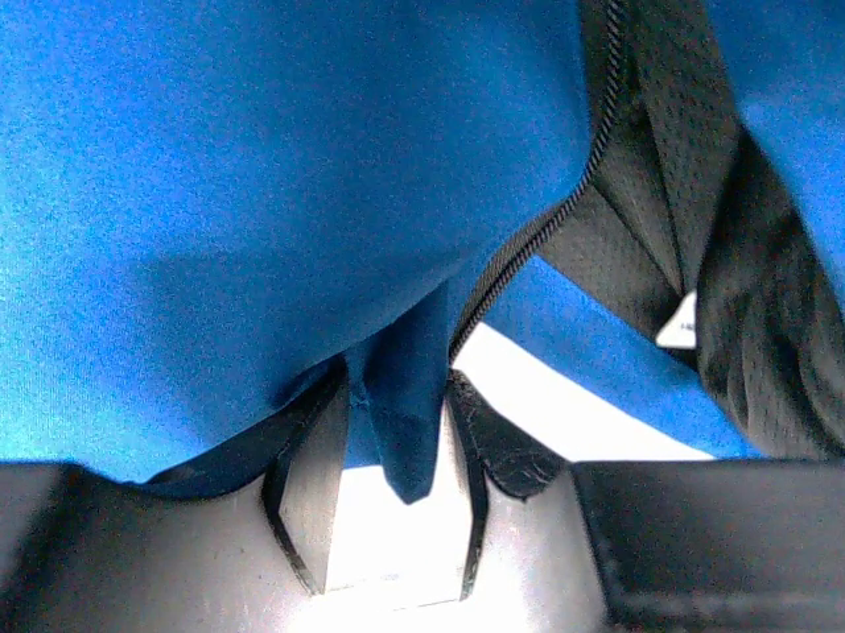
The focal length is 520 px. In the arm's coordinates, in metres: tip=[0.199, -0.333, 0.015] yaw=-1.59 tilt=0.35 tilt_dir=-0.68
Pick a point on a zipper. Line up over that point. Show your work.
Zipper: at (506, 263)
Spot straight below the gripper: (393, 379)
Gap right in the image ≈ 0.031 m
Gap up in the image ≈ 0.035 m
Image right, in the arm's axes = (cos(yaw), sin(yaw)) = (cos(-1.59), sin(-1.59)) = (-0.019, -1.000)
Image up, in the arm's axes = (-sin(yaw), cos(yaw)) = (1.000, -0.019)
Move = gap right × image right + gap up × image up = 0.031 × (-0.019, -1.000) + 0.035 × (1.000, -0.019) = (0.034, -0.032) m
Goal = tip + move = (0.199, -0.333) + (0.034, -0.032) = (0.233, -0.365) m
Distance to move = √(0.034² + (-0.032)²) = 0.047 m
Lined up to begin with (within 0.02 m)? 0.047 ≥ 0.02, so no
